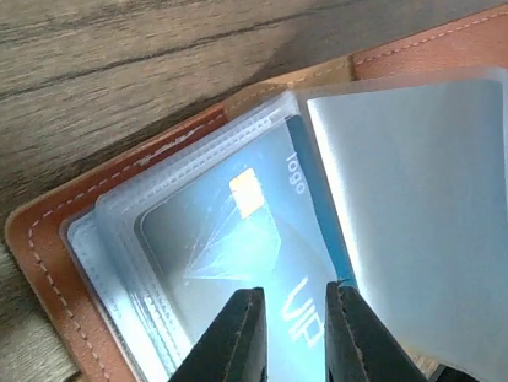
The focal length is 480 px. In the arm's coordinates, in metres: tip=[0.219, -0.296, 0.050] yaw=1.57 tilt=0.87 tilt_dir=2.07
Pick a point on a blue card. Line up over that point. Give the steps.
Blue card: pixel (217, 253)
Going straight down, the gripper lands at: (209, 281)
Offset right in the image ≈ 0.003 m
Offset up in the image ≈ 0.006 m
Image right, in the arm's axes = (cos(yaw), sin(yaw)) = (cos(1.57), sin(1.57)) = (0.001, 1.000)
Image up, in the arm's axes = (-sin(yaw), cos(yaw)) = (-1.000, 0.001)
Move = offset right · image right + offset up · image up = 0.003 · (0.001, 1.000) + 0.006 · (-1.000, 0.001) = (-0.006, 0.003) m
Goal = tip + move = (0.219, -0.296) + (-0.006, 0.003) = (0.213, -0.293) m
Length of the move = √((-0.006)² + 0.003²) = 0.007 m
Lined up before moving (within 0.02 m)? 0.007 < 0.02, so yes
